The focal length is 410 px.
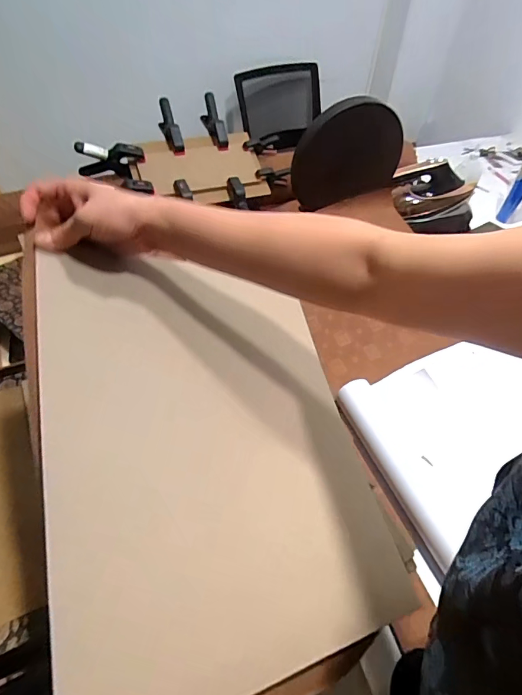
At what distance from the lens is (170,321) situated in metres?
0.459

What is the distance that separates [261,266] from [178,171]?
2.580 feet

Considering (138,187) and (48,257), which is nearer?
(48,257)

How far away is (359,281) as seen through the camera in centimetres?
37.7

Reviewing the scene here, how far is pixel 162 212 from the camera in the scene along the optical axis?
405mm

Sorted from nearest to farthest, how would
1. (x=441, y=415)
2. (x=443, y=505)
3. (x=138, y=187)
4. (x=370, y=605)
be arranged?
(x=370, y=605) < (x=443, y=505) < (x=441, y=415) < (x=138, y=187)

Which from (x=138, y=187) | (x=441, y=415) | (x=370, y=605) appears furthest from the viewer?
(x=138, y=187)

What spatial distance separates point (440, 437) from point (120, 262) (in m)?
0.615

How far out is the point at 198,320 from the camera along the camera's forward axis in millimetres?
479

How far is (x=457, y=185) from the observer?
108.7cm

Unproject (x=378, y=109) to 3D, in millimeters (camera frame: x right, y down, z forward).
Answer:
(242, -491, 838)

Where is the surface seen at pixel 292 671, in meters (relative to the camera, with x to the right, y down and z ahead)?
(0.026, 0.273, 0.342)

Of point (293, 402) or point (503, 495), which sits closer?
point (503, 495)

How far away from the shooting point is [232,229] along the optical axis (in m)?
0.407

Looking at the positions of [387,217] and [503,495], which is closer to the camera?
[503,495]

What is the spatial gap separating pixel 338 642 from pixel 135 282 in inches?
15.98

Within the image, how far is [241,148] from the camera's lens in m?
1.133

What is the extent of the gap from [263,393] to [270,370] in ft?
0.103

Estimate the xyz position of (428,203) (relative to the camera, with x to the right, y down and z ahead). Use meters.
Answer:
(0.457, -0.393, 1.106)

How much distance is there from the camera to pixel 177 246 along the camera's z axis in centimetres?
42.4

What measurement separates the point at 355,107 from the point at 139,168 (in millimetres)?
552

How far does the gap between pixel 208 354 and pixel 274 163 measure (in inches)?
37.51

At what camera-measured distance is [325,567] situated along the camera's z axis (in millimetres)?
410
